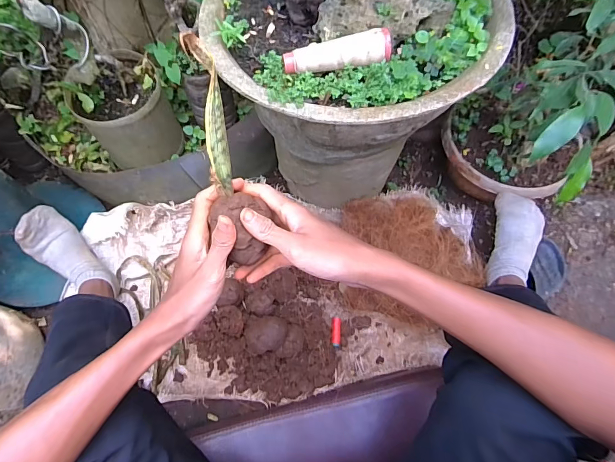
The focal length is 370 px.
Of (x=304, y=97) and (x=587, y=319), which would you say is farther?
(x=587, y=319)

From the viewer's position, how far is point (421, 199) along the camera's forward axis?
74.6 cm

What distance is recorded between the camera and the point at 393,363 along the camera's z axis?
0.71 meters

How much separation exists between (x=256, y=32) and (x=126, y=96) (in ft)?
0.93

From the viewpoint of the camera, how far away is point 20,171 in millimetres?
847

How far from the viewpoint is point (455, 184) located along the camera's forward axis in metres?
0.85

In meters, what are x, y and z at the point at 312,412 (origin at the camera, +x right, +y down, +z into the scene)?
(0.007, 0.295, 0.599)

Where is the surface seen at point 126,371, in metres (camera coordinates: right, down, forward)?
(-0.155, 0.120, 0.302)

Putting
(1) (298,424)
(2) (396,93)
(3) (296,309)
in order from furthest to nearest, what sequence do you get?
(3) (296,309) → (1) (298,424) → (2) (396,93)

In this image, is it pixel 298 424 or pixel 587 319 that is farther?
pixel 587 319

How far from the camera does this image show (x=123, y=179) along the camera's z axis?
0.70 metres

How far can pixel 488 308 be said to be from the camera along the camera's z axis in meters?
0.29

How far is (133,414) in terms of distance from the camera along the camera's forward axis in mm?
350

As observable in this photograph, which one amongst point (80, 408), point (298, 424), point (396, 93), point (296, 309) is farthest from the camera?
point (296, 309)

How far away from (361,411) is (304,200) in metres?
0.39

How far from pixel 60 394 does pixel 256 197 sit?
9.07 inches

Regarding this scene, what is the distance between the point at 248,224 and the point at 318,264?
0.07 meters

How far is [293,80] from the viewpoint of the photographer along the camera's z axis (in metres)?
0.42

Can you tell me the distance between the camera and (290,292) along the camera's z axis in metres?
0.74

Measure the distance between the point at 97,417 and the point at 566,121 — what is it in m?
0.52

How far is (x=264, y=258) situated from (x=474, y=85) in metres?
0.29

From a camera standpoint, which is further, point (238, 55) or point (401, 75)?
point (238, 55)

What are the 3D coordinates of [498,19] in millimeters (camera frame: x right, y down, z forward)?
(229, -256, 461)
